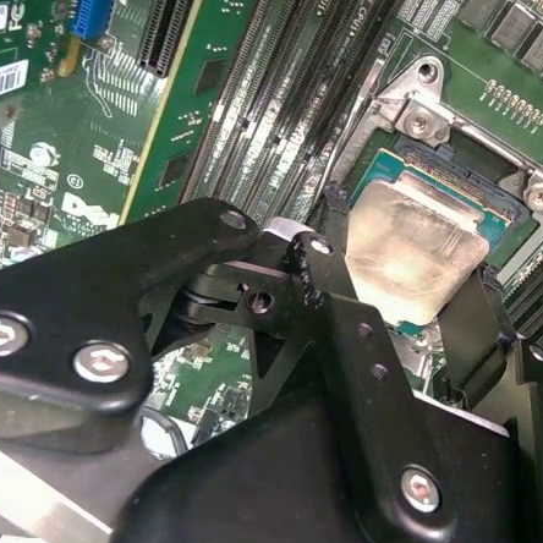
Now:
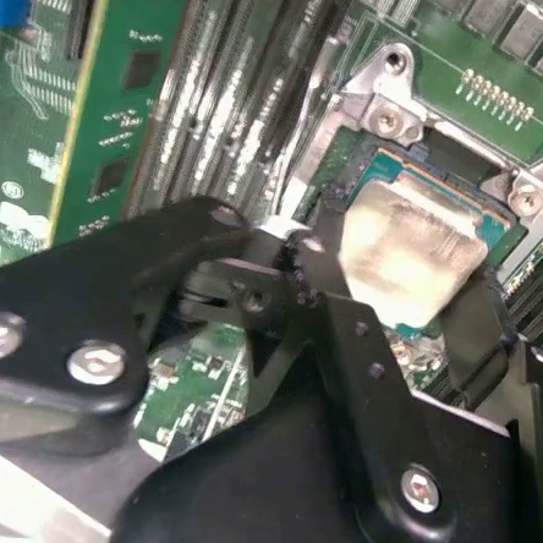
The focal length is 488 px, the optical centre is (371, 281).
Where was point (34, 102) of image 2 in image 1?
[104, 102]
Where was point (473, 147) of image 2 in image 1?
[494, 148]
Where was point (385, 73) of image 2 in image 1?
[418, 82]
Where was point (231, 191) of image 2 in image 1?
[274, 185]
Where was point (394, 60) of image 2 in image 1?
[426, 70]
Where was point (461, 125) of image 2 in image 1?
[483, 128]
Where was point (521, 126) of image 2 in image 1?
[536, 130]
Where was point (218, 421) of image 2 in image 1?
[248, 399]
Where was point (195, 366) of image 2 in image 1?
[229, 346]
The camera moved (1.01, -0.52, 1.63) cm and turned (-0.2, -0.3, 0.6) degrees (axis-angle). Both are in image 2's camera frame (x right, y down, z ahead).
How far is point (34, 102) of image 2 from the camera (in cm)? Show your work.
Same point in image 1: (104, 102)
Lens distortion: too large to triangulate
Estimated depth ≈ 13.0 cm
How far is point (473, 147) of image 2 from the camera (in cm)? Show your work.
Same point in image 1: (494, 148)
Lens distortion: small
With the camera's turn undone = (494, 148) rotated by (0.2, 0.3, -0.6) degrees = (495, 145)
Disparity in x = 495 − 473 = 22 px
Pixels from centre = 495 − 371 = 124 px
Depth = (focal length × move right − pixels from centre × move ahead) / disparity = (488 × 1.01 − 124 × 1.63) / 22 = (492.88 − 202.12) / 22 = 290.76 / 22 = 13.2 cm
